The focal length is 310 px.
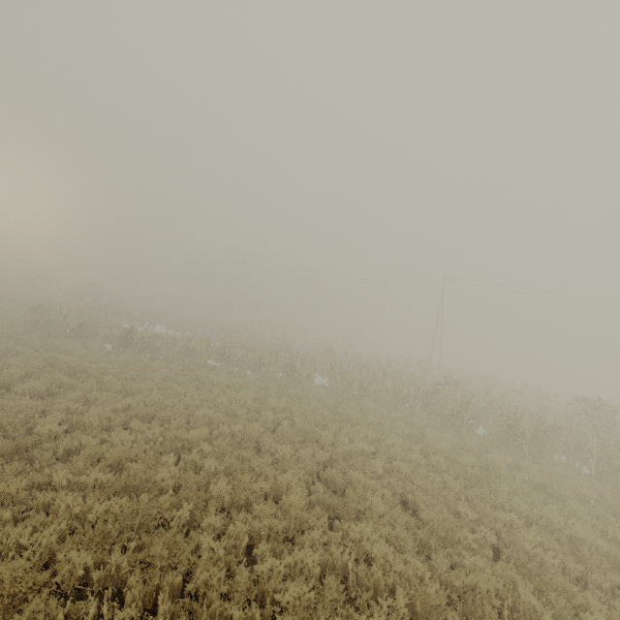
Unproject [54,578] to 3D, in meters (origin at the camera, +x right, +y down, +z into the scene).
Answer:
(-3.37, 3.55, 4.10)

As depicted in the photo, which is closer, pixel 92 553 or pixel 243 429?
pixel 92 553

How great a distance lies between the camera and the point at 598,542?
6820 millimetres

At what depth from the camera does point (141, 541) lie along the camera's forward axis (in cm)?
516

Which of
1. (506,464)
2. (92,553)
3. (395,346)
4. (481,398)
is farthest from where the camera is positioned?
(395,346)

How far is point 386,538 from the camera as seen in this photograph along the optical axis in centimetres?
631

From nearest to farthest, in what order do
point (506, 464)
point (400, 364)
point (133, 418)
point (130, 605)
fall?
point (130, 605) < point (133, 418) < point (506, 464) < point (400, 364)

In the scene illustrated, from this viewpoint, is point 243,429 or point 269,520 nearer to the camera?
point 269,520

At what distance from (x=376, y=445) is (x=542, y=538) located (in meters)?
4.66

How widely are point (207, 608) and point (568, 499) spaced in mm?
10120

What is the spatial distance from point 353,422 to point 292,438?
3.72m

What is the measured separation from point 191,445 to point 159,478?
76.3 inches

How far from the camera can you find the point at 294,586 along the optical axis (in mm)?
4656

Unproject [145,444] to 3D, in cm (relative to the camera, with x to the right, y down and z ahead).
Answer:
(-427, 349, 805)

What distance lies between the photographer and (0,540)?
4656 millimetres

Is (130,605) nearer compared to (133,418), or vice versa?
(130,605)

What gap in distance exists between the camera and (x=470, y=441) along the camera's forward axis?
12422 mm

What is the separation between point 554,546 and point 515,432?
23.9ft

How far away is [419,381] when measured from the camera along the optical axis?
2086 centimetres

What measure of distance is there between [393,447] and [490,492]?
9.96 ft

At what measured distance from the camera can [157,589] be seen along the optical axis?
4398mm

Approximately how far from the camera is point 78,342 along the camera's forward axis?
62.2 ft

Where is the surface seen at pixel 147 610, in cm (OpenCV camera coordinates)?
(-223, 414, 426)
